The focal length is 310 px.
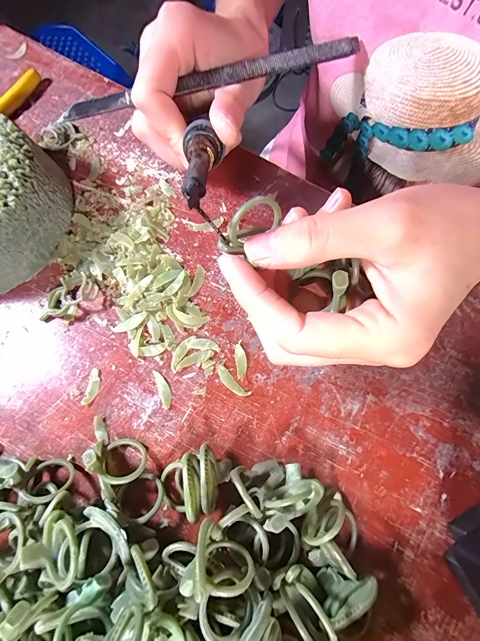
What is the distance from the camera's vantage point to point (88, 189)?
0.706ft

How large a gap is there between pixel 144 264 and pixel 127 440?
0.10 metres

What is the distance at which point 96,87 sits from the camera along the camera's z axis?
0.24 metres

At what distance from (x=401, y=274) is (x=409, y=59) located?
0.420 feet

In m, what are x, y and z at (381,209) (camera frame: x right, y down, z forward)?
(0.049, -0.039, 0.110)

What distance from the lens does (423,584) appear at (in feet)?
0.48

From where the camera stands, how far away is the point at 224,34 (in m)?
0.17

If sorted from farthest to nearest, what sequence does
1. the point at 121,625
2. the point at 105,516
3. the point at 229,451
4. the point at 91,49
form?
the point at 91,49 > the point at 229,451 > the point at 105,516 > the point at 121,625

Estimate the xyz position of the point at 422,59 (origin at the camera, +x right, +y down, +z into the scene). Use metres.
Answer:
(0.091, -0.130, 0.158)

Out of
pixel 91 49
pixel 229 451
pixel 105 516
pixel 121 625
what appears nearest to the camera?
pixel 121 625

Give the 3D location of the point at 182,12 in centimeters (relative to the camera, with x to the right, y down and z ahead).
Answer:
(-2.8, -15.3, 15.6)

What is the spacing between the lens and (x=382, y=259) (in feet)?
0.38

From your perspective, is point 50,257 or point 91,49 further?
point 91,49

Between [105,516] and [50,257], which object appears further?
[50,257]

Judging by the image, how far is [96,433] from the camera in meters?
0.17

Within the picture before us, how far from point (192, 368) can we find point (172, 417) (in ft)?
0.09

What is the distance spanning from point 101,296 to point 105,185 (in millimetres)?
83

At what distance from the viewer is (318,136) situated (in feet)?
0.87

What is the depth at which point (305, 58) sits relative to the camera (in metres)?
0.17

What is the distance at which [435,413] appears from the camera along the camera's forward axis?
169 millimetres

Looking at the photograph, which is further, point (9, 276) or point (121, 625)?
point (9, 276)

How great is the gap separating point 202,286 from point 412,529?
0.548 ft

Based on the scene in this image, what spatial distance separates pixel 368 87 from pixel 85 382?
0.24 meters
